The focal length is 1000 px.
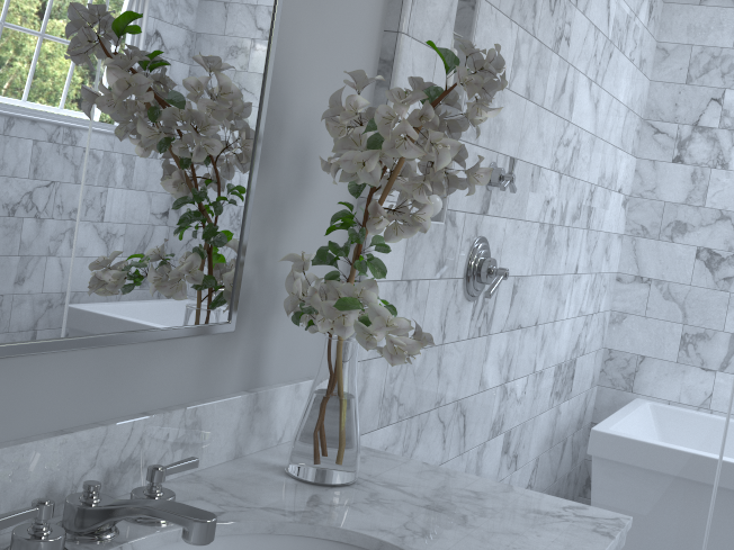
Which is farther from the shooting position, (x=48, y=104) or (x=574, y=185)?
(x=574, y=185)

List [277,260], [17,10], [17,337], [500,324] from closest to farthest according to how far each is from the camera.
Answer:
1. [17,10]
2. [17,337]
3. [277,260]
4. [500,324]

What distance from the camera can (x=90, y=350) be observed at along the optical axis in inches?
53.0

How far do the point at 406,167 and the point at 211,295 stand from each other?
37 centimetres

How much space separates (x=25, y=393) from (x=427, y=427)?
3507 mm

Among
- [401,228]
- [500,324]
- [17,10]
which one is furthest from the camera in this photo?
[500,324]

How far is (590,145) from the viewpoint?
581 cm

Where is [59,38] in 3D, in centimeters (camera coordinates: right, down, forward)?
(-35, -27, 116)

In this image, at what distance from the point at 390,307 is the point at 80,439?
48 cm

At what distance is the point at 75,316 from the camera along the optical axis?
4.17ft

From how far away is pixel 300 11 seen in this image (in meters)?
1.65

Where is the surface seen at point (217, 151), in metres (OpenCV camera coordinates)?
(-0.22, -0.18, 1.47)

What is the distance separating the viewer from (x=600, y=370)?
5.92 metres

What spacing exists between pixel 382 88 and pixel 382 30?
11 cm

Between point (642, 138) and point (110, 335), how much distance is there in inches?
218

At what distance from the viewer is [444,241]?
16.3ft

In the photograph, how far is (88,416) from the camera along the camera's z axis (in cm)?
137

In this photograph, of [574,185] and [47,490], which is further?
[574,185]

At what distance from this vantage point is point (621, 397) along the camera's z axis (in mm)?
5785

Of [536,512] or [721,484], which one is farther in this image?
[721,484]

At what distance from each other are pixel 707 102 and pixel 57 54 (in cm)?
572

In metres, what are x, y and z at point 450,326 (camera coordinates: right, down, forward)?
(0.41, 0.25, 4.86)

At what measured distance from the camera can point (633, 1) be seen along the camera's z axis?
6.26 metres
